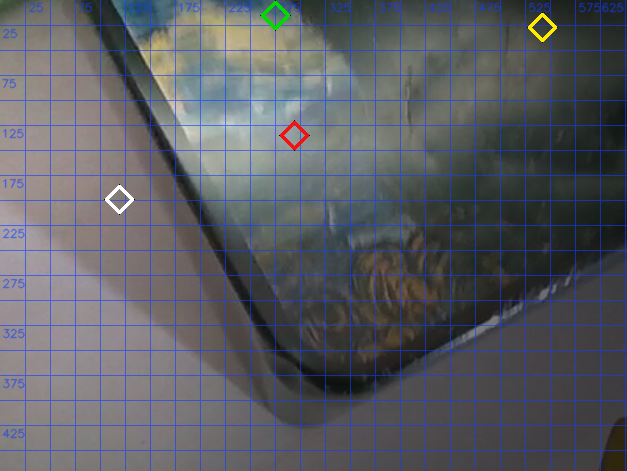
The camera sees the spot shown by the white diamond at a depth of 21.5 centimeters.
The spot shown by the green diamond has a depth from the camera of 14.0 centimeters.
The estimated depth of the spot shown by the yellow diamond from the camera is 14.5 centimeters.
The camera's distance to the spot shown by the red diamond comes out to 13.1 centimeters.
